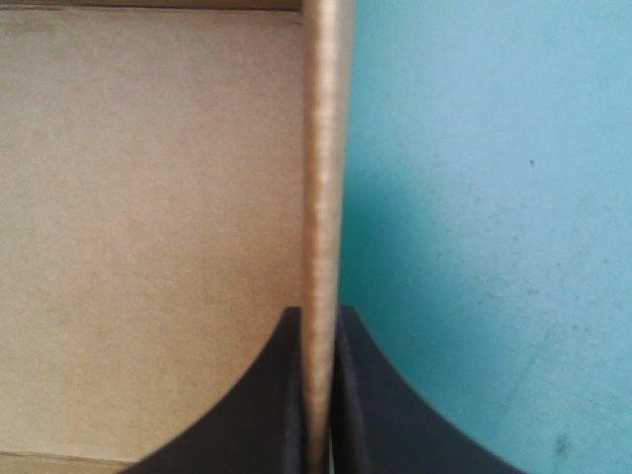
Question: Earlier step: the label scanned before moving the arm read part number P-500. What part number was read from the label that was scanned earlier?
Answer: P-500

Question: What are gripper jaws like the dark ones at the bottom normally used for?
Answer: They are used to grasp and hold objects.

Question: what is distance of the surface at column 293, row 440 to the camera
(in centimeters) Number only.
Answer: 6.8

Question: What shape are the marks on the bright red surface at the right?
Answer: That surface is blue, not red.

Question: Find the depth of the spot at column 158, row 237. (in centimeters) Number only.
Answer: 17.6

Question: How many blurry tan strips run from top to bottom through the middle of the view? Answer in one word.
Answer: One

